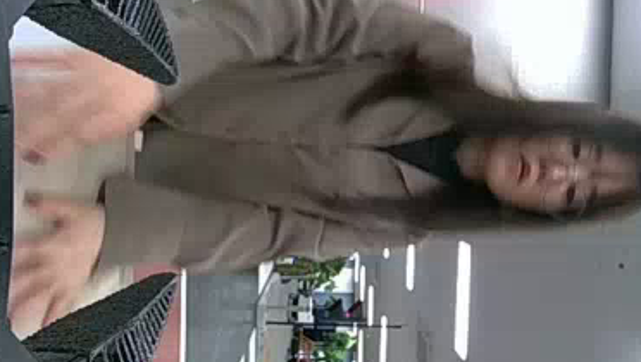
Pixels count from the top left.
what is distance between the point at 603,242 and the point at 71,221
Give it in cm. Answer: Approximately 253.2 cm.
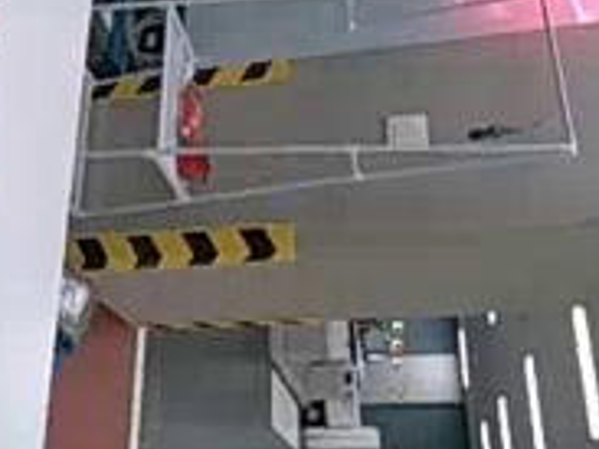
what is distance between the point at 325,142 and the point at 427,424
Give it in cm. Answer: Approximately 1216.5 cm.
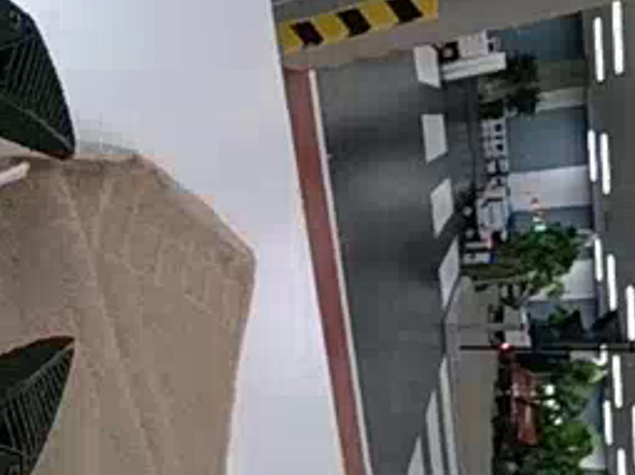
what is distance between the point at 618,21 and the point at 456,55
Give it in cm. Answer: Approximately 260.6 cm.
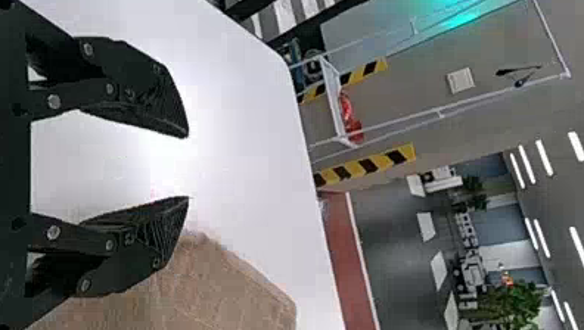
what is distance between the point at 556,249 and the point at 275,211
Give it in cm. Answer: Approximately 1086.4 cm.
